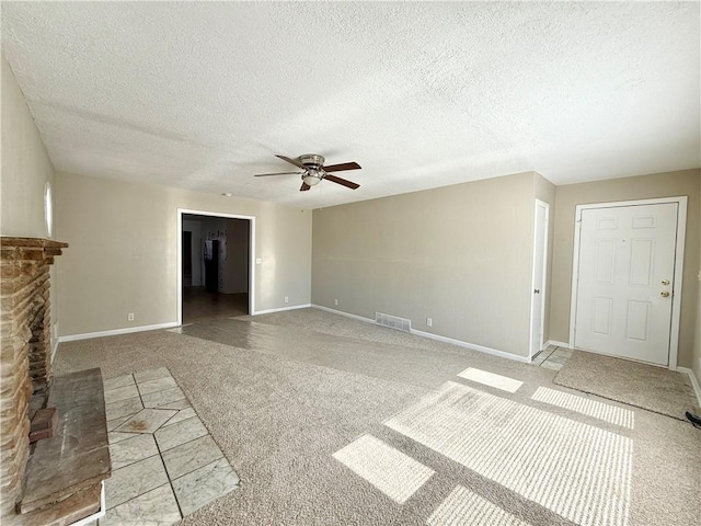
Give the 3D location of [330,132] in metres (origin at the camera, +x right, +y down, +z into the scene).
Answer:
(-0.18, -1.16, 2.57)

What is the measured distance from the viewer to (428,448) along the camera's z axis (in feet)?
6.75

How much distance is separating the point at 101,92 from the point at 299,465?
2851 mm

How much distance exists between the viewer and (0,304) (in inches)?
46.9

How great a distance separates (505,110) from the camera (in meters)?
2.14

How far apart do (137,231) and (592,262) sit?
695 centimetres

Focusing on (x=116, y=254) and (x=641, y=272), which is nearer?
(x=641, y=272)

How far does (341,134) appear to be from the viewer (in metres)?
2.62

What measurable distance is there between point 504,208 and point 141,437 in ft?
14.7

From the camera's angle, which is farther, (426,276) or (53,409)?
(426,276)

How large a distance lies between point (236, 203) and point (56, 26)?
449 centimetres

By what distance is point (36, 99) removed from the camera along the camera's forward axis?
82.8 inches

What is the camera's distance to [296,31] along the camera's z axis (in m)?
1.42

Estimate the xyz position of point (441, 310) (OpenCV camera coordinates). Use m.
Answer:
(1.46, 0.76, 4.63)

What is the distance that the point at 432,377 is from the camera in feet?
10.7

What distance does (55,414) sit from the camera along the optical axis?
1776 millimetres

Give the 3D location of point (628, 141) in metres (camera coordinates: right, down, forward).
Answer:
(2.53, -1.10, 2.65)

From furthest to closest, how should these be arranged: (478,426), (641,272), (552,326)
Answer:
(552,326), (641,272), (478,426)

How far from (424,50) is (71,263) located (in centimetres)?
533

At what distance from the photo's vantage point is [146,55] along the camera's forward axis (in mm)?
1616

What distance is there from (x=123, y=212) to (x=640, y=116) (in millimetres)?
6318

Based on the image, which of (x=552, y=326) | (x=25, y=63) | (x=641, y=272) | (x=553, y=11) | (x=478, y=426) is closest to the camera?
(x=553, y=11)

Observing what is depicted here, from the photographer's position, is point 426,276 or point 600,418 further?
point 426,276
